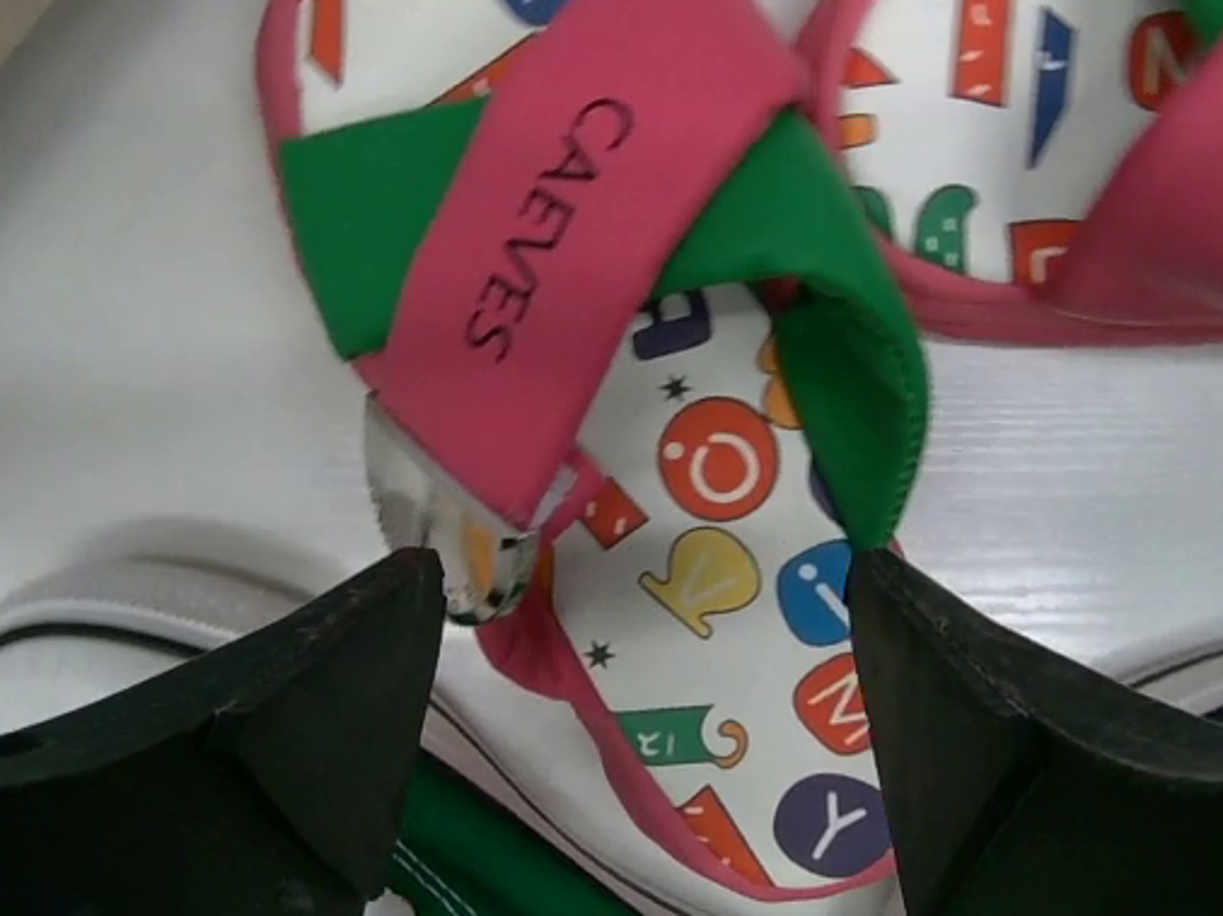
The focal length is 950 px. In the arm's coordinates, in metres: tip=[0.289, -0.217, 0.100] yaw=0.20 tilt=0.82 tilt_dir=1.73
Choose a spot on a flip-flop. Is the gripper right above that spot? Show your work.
Flip-flop: at (636, 167)
Going straight down, the gripper lands at: (642, 524)
Offset right in the picture: about 0.000 m
Offset up in the picture: about 0.063 m
Picture right, in the arm's axes = (cos(yaw), sin(yaw)) = (cos(0.20), sin(0.20)) = (0.980, 0.199)
Picture up, in the arm's axes = (-sin(yaw), cos(yaw)) = (-0.199, 0.980)
Move = offset right * picture right + offset up * picture up = 0.000 * (0.980, 0.199) + 0.063 * (-0.199, 0.980) = (-0.013, 0.062) m
Goal = tip + move = (0.289, -0.217) + (-0.013, 0.062) = (0.276, -0.155) m
Length of the move = sqrt((-0.013)^2 + 0.062^2) = 0.063 m
Lined up (within 0.02 m)? 0.063 >= 0.02, so no
